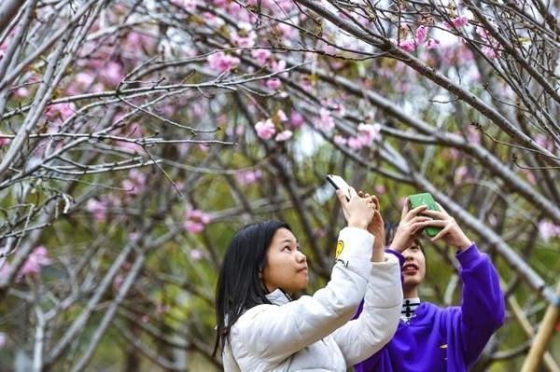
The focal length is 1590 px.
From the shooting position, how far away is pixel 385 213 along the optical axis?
49.1 feet

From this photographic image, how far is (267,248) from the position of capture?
546 centimetres

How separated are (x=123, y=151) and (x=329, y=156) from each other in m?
6.78

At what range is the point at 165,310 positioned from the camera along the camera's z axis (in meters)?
17.0

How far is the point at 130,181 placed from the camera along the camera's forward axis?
14.8m

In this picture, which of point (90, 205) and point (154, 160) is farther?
point (90, 205)

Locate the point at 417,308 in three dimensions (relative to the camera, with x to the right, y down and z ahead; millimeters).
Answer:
(518, 460, 5982)

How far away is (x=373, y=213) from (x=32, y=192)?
3.32 metres

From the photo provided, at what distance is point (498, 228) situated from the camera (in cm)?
1330

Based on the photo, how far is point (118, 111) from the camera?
37.4 ft

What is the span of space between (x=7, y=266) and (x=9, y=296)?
6.00 m

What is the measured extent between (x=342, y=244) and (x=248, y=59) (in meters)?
4.82

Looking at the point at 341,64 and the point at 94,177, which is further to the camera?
the point at 94,177

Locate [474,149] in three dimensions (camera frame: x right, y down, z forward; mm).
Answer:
(1161, -217, 9481)

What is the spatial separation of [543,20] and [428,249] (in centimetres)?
1074

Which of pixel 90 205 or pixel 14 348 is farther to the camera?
pixel 14 348

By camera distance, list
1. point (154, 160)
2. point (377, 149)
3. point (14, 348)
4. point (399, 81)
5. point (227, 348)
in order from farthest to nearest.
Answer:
point (14, 348) > point (399, 81) > point (377, 149) > point (154, 160) > point (227, 348)

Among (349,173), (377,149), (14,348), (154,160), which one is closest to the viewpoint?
(154,160)

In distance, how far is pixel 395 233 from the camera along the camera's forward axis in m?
6.09

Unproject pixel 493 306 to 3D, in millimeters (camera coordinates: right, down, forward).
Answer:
(723, 408, 5388)

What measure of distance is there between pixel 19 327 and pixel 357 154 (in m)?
6.00

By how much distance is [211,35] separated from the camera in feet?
32.6

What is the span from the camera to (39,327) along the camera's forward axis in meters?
13.6
